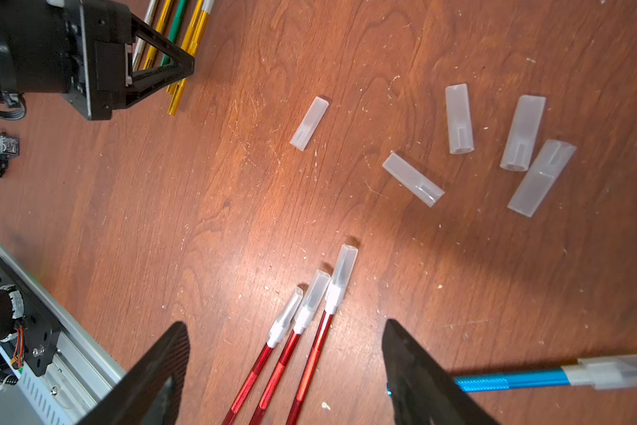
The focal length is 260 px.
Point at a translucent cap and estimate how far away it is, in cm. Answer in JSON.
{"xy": [279, 329], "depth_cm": 20.8}
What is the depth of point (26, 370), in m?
0.351
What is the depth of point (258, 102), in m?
0.231
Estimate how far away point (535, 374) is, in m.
0.144
